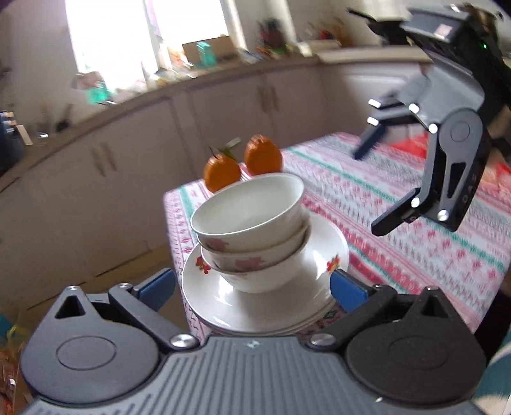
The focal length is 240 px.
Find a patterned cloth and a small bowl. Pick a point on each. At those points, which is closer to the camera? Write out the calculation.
Patterned cloth: at (407, 261), depth ≈ 24.6 cm
Small bowl: at (258, 260), depth ≈ 18.9 cm
Compare the depths: 18.9 < 24.6
Answer: small bowl
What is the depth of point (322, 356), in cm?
4.9
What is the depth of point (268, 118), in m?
1.143
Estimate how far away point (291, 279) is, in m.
0.234
